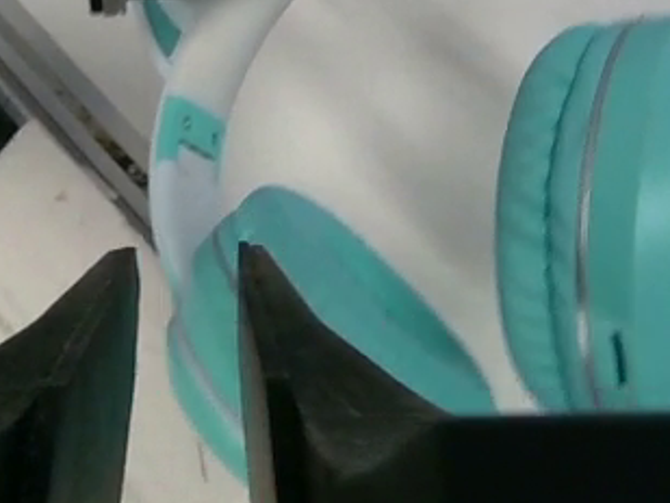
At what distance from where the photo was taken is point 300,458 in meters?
0.063

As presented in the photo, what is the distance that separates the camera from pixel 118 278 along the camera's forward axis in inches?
4.93

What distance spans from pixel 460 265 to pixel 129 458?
18.6 cm

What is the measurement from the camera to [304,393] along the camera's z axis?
8.5 centimetres

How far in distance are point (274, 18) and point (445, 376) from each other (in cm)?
13.4

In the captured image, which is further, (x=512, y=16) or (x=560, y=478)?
(x=512, y=16)

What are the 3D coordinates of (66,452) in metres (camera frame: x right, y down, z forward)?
(-0.028, 0.021, 0.088)

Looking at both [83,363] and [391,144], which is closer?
[83,363]

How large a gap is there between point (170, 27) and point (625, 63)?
0.528 feet

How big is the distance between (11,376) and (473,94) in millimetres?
318

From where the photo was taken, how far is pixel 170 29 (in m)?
0.278

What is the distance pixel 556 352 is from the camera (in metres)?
0.165

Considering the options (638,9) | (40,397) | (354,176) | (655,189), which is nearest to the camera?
(40,397)

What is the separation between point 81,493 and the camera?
0.098 metres

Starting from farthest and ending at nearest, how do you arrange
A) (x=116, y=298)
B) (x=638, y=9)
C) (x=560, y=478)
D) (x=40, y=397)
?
(x=638, y=9)
(x=116, y=298)
(x=40, y=397)
(x=560, y=478)

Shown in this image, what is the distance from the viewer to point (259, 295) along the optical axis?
118 mm

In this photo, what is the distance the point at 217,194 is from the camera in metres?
0.272

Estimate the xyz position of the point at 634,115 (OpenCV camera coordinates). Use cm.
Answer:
(5.4, -2.5, 16.3)

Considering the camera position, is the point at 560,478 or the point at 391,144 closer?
the point at 560,478

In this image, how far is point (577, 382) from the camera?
167 millimetres

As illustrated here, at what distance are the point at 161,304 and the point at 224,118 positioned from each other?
0.164 metres

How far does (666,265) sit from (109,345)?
0.328 feet

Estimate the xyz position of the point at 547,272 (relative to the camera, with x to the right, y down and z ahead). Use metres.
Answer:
(0.037, 0.003, 0.161)
